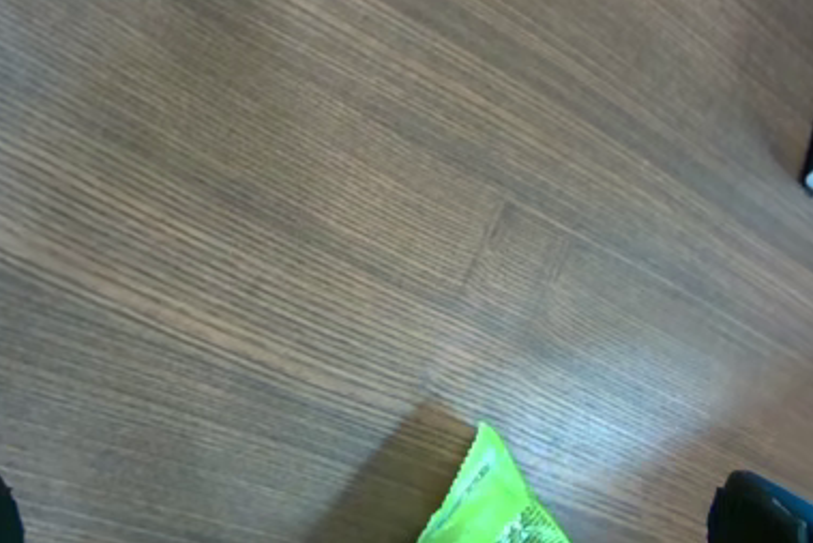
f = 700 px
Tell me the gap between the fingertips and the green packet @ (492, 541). About 18.8 centimeters from the green packet @ (492, 541).
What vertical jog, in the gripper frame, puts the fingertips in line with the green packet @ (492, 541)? You'd move 13.8 centimeters down.
